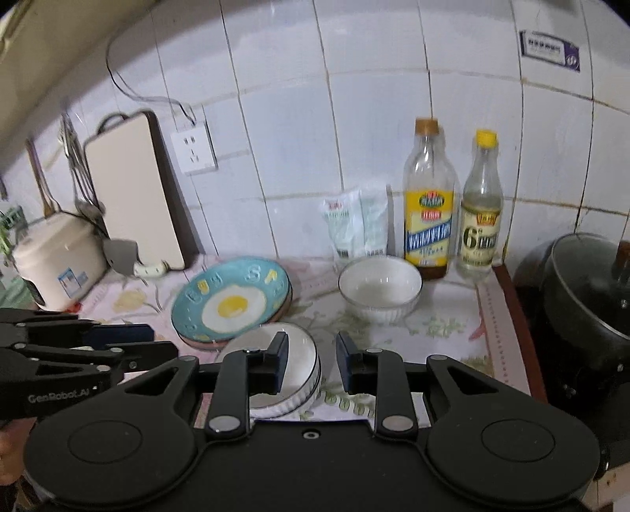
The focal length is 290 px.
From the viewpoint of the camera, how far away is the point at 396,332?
0.398 meters

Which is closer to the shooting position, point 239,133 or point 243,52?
point 243,52

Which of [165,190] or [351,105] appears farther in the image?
[165,190]

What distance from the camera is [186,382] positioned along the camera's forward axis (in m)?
0.074

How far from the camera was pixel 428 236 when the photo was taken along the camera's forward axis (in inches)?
16.64

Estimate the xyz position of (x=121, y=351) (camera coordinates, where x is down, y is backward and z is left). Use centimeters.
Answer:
(4.4, -13.7, 10.8)

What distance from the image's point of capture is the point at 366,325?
1.373 feet

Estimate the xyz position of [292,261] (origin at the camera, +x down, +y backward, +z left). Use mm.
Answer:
(-25, -584, 36)

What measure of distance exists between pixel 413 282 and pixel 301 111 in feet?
1.031

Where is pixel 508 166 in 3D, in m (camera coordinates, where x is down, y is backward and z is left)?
(-0.173, -0.370, -0.319)

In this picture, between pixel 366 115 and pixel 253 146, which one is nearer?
pixel 366 115

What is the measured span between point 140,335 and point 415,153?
0.402 m

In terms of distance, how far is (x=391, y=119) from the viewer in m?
0.387

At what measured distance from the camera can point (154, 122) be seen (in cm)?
46.4

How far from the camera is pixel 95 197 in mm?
590

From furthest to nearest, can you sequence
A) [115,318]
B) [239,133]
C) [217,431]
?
[115,318] > [239,133] > [217,431]

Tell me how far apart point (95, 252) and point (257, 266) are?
0.512 meters

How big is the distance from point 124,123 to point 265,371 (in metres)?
0.629

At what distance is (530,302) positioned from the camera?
0.440 meters

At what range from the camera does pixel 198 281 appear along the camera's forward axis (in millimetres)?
502

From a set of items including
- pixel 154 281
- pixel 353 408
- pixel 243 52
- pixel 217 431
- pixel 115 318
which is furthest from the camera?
pixel 154 281

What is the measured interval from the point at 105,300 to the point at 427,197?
0.710 meters

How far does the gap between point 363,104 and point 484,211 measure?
241 millimetres
